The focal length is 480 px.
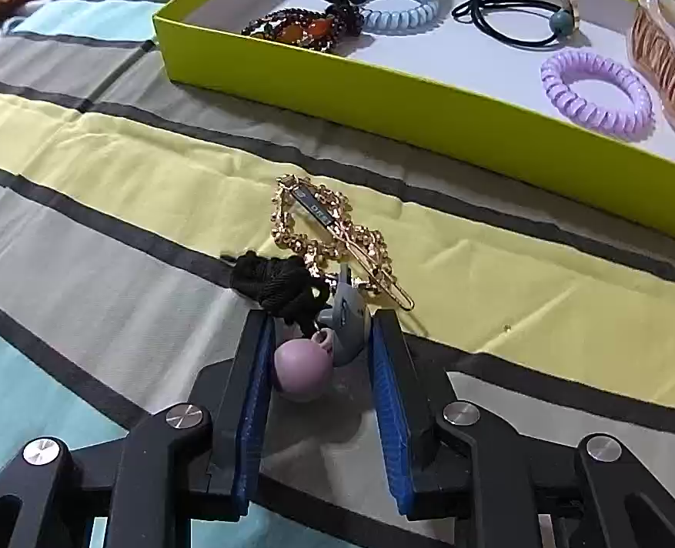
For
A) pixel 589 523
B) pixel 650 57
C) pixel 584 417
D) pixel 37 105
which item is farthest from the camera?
pixel 37 105

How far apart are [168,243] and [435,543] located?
121 millimetres

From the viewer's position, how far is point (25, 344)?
130 mm

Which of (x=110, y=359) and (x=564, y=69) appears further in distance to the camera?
(x=564, y=69)

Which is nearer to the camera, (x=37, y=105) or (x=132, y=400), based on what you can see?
(x=132, y=400)

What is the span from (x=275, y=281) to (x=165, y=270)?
1.77 inches

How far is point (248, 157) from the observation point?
6.60 inches

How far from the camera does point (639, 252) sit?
14.0cm

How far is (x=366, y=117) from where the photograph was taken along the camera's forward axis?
0.164 metres

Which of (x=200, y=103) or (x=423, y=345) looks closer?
(x=423, y=345)

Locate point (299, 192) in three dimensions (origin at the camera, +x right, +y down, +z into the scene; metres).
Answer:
(-0.012, -0.026, 0.153)

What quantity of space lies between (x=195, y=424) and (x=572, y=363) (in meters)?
0.102

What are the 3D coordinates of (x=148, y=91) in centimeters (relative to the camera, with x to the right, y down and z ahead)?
(-8.6, -8.1, 19.2)

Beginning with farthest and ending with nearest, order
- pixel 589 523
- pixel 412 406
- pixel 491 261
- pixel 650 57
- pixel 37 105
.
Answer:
pixel 37 105 > pixel 650 57 > pixel 491 261 > pixel 412 406 > pixel 589 523

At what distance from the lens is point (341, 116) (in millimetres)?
169

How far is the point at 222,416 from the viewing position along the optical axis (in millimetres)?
83

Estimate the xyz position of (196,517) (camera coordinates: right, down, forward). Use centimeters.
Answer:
(-2.3, 4.3, 7.2)

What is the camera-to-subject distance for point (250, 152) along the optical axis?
0.553ft

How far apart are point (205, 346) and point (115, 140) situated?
104mm

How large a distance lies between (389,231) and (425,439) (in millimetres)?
83

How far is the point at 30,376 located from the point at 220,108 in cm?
12.9

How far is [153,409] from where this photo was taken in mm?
121

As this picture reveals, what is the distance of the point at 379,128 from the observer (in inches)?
6.52
